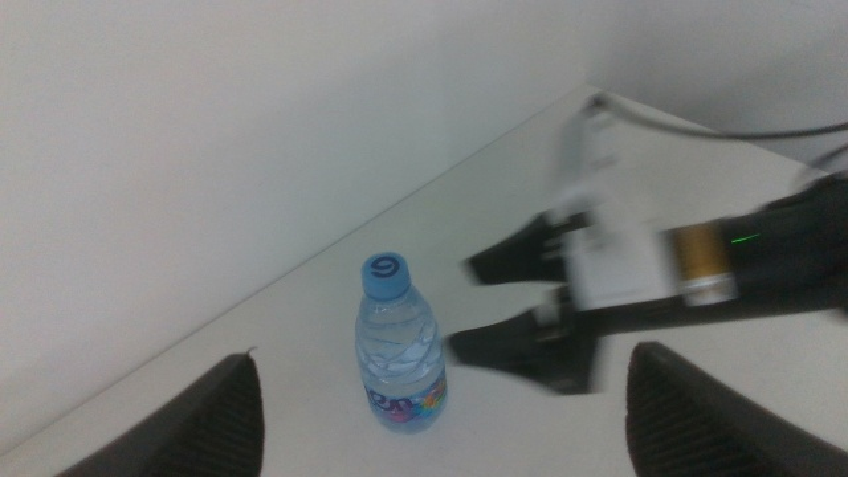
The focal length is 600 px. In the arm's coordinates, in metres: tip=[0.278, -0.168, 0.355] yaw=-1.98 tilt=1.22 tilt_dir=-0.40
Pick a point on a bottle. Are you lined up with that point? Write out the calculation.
Bottle: pixel (398, 351)
Where the gripper would land if it went straight down: below the picture
Error right in the picture: about -0.034 m
Error up in the picture: about 0.189 m
Picture right, in the arm's axes = (cos(yaw), sin(yaw)) = (cos(-1.98), sin(-1.98)) = (-0.398, -0.917)
Picture up, in the arm's axes = (-sin(yaw), cos(yaw)) = (0.917, -0.398)
Move = error right * picture right + error up * picture up = -0.034 * (-0.398, -0.917) + 0.189 * (0.917, -0.398) = (0.187, -0.044) m
Goal = tip + move = (0.278, -0.168) + (0.187, -0.044) = (0.465, -0.212) m
Length of the move = sqrt(0.187^2 + (-0.044)^2) = 0.192 m
Lined up (within 0.02 m)? 0.192 >= 0.02, so no
